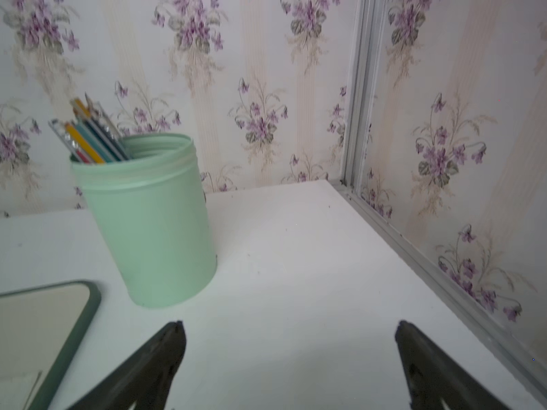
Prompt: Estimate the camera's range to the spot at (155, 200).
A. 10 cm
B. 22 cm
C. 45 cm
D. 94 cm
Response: B

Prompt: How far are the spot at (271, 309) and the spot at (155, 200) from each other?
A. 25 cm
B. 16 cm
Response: B

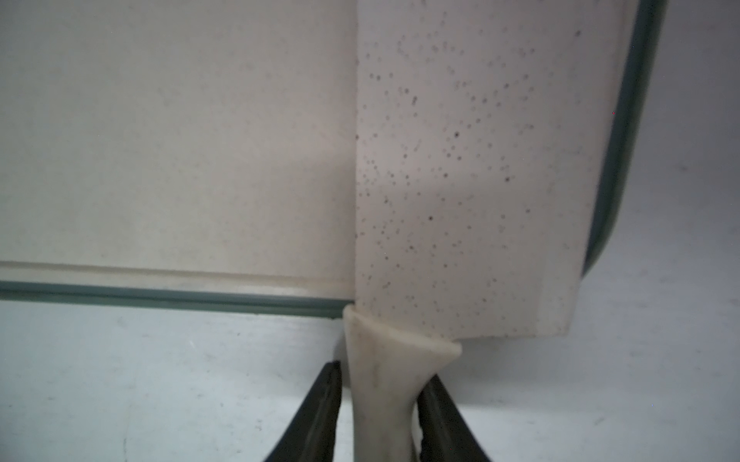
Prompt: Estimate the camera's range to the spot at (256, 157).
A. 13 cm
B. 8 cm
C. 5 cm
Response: B

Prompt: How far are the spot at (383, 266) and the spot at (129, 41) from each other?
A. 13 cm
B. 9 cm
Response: B

